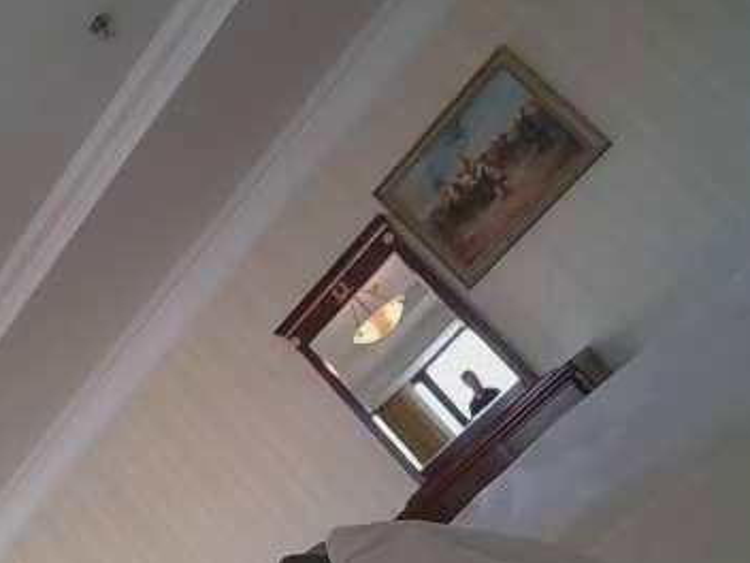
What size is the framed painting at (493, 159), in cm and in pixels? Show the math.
Physical size ~ 77.8 cm
Opposite edges: (419, 238), (556, 94)
Apparent size = sqrt((556 - 419)**2 + (238 - 94)**2) = 199 px
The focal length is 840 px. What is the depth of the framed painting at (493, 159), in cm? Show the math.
Depth = focal length * physical size / apparent size = 840 * 77.8 / 199 = 328.4 cm
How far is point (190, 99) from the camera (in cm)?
305.1
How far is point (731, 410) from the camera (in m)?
0.525
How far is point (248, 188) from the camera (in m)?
3.873
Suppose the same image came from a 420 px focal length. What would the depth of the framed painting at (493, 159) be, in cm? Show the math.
Depth = focal length * physical size / apparent size = 420 * 77.8 / 199 = 164.2 cm
